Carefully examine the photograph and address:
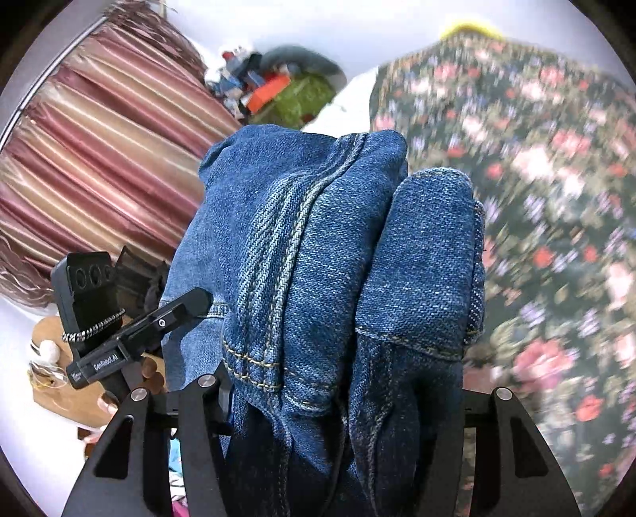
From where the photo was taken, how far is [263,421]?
0.243 feet

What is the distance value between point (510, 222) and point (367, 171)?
24.8 cm

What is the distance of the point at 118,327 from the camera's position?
17.1cm

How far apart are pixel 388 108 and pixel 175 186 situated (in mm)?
1470

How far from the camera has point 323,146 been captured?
103 mm

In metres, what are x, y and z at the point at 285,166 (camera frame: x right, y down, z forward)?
(-0.016, -0.047, 0.104)

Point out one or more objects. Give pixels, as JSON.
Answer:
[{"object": "striped curtain", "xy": [103, 151]}]

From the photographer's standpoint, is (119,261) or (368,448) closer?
(368,448)

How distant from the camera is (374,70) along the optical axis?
526 mm

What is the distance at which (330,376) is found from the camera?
0.065 meters

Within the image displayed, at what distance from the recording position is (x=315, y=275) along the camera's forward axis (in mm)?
67

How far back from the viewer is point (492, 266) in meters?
0.235

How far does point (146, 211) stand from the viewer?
127.6cm

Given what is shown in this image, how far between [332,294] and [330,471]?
0.226 ft

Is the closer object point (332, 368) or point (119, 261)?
point (332, 368)

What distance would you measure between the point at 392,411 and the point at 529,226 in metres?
0.264

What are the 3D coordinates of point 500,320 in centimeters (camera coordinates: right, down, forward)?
(19.5, 5.6, 20.9)

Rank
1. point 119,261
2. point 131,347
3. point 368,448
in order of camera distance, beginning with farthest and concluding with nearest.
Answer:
point 119,261
point 131,347
point 368,448
